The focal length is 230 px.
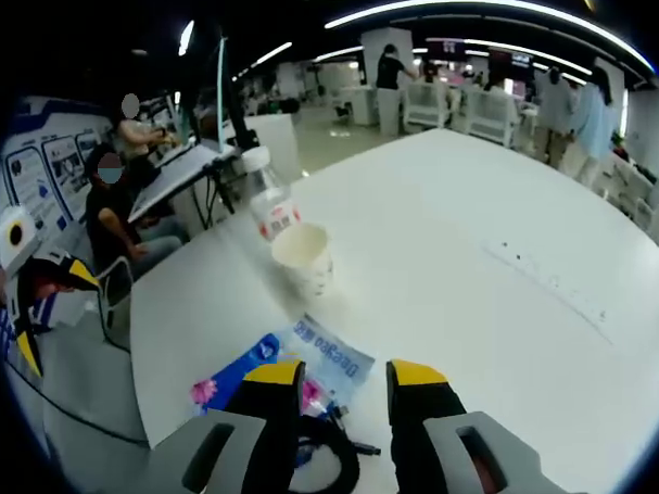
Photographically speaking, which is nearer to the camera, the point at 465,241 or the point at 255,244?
the point at 465,241

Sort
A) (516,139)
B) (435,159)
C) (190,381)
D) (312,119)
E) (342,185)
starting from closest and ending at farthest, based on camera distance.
1. (190,381)
2. (342,185)
3. (435,159)
4. (516,139)
5. (312,119)

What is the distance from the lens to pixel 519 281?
25.9 cm

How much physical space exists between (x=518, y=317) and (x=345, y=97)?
4.264 meters

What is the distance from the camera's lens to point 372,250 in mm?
355

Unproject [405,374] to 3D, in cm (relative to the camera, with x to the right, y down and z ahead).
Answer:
(3.2, 5.5, 8.4)

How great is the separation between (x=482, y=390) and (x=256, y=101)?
5296 mm

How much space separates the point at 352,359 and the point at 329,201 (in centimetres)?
34.9

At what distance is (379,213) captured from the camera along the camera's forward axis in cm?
42.9

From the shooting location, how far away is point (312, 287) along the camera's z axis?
10.88 inches

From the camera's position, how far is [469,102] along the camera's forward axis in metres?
1.662

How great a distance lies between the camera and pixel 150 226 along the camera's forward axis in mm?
1174

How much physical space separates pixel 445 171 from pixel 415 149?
0.194 metres

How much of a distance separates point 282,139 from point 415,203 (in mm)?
1567

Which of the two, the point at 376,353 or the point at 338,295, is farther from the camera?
the point at 338,295

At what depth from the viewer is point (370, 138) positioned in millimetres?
3186

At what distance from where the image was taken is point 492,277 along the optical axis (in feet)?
0.910

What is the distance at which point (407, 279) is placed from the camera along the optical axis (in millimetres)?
302

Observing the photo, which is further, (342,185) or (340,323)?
(342,185)

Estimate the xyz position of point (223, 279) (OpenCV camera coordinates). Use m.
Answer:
(-0.176, 0.053, 0.349)

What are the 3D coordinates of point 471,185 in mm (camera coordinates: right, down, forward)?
(351, -157, 478)

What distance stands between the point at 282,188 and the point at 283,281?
0.142m

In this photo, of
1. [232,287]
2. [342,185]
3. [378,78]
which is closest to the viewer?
[232,287]
